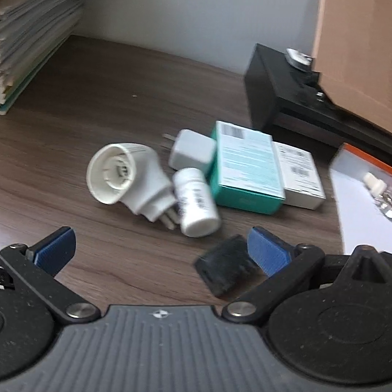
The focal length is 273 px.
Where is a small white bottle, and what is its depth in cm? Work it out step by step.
Pixel: (196, 205)
Opposite edges: (190, 167), (203, 237)
Apparent size = √((203 − 190)² + (237 − 167)²) = 71 px
True size ≈ 6.2 cm
Depth = focal length × true size ÷ apparent size = 273 × 6.2 ÷ 71 = 23.8 cm
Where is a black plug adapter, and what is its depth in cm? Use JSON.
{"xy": [227, 268], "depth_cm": 19.5}
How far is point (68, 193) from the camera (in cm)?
23.6
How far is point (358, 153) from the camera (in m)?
0.309
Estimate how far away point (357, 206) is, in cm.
29.7
